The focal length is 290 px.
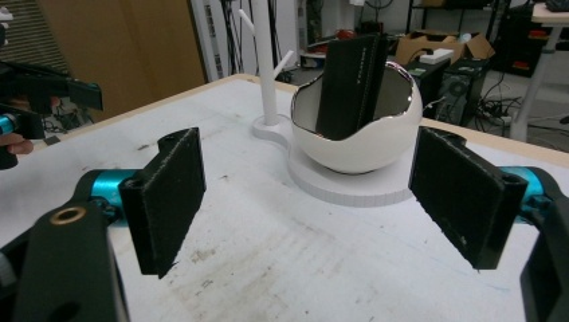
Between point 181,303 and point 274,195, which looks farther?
point 274,195

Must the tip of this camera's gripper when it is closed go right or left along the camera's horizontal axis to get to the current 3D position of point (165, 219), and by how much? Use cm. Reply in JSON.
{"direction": "left", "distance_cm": 4.2}

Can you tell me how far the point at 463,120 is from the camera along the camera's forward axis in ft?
5.030

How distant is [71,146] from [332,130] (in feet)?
1.365

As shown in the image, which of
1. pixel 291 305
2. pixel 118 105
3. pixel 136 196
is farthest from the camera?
pixel 118 105

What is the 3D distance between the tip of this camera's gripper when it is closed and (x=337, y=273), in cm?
14.5

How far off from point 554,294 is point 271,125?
38.1cm

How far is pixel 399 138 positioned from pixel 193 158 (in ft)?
0.704

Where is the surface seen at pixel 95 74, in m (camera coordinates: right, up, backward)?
(-1.032, 0.479, -1.588)

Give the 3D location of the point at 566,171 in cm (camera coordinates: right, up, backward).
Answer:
(29.6, -1.0, -30.3)

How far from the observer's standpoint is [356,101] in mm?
273

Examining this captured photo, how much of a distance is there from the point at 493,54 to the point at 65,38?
277.2 cm

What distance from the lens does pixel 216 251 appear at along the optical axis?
0.258m

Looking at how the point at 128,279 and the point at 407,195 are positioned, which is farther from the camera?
the point at 407,195

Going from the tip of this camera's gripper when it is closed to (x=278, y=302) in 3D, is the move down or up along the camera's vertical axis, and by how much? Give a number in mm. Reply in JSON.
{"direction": "down", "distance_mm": 95}

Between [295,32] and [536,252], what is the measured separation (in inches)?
95.70

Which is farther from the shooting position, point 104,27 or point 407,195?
point 104,27

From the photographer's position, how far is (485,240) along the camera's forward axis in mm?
78

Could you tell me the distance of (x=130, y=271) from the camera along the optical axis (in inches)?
9.79

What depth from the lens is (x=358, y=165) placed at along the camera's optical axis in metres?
0.282

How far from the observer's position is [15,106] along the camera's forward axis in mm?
312

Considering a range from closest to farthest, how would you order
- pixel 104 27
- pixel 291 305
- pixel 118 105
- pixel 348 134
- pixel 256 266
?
pixel 291 305, pixel 256 266, pixel 348 134, pixel 104 27, pixel 118 105

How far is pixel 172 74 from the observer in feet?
6.048

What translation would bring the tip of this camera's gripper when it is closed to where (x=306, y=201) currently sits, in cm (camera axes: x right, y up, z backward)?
(1.5, -3.4, -18.9)

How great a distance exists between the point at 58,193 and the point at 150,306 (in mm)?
235

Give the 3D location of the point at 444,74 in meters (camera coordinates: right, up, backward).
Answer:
(0.827, 0.447, -1.485)

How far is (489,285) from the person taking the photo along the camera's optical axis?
0.208 meters
